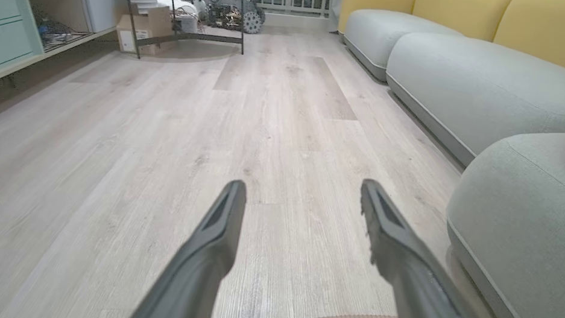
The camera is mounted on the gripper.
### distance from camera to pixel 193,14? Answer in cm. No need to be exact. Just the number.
283

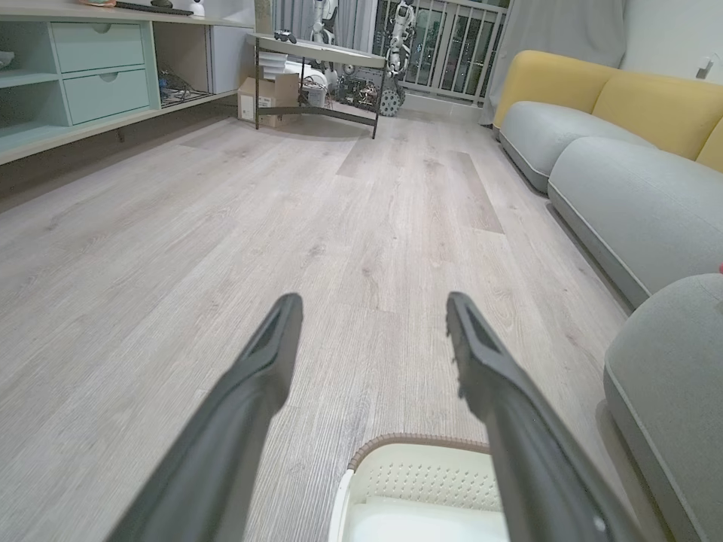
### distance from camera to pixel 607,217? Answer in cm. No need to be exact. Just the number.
120

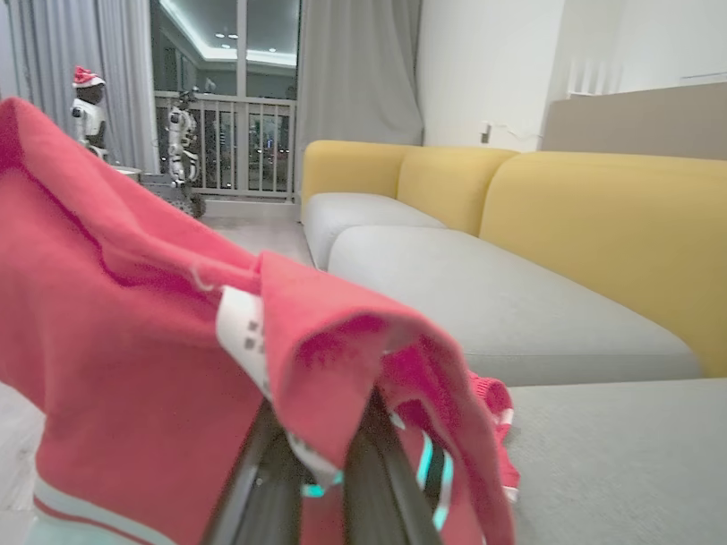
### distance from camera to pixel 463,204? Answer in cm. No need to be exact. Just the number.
205

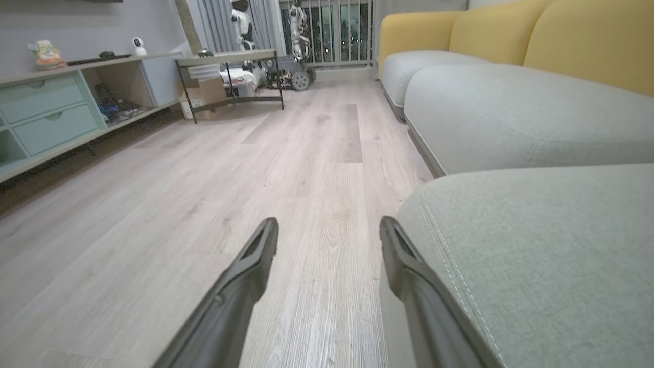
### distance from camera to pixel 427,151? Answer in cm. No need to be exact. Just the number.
110

